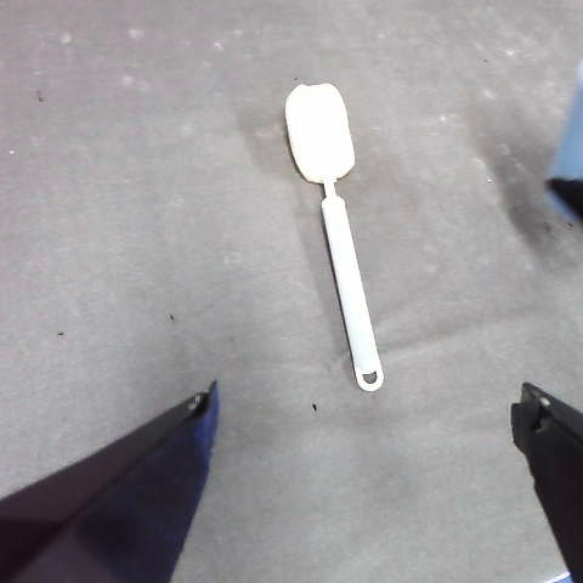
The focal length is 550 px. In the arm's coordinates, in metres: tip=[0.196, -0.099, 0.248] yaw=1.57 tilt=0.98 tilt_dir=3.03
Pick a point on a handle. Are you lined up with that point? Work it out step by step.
Handle: at (368, 371)
Going straight down, the gripper lands at: (305, 567)
Gap right in the picture ≈ 0.036 m
Gap up in the picture ≈ 0.125 m
Picture right, in the arm's axes = (cos(yaw), sin(yaw)) = (cos(1.57), sin(1.57)) = (0.001, 1.000)
Picture up, in the arm's axes = (-sin(yaw), cos(yaw)) = (-1.000, 0.001)
Move = gap right × picture right + gap up × picture up = 0.036 × (0.001, 1.000) + 0.125 × (-1.000, 0.001) = (-0.125, 0.036) m
Target = tip + move = (0.196, -0.099) + (-0.125, 0.036) = (0.071, -0.063) m
Distance to move = √((-0.125)² + 0.036²) = 0.130 m
Lined up (within 0.02 m)? 0.130 ≥ 0.02, so no
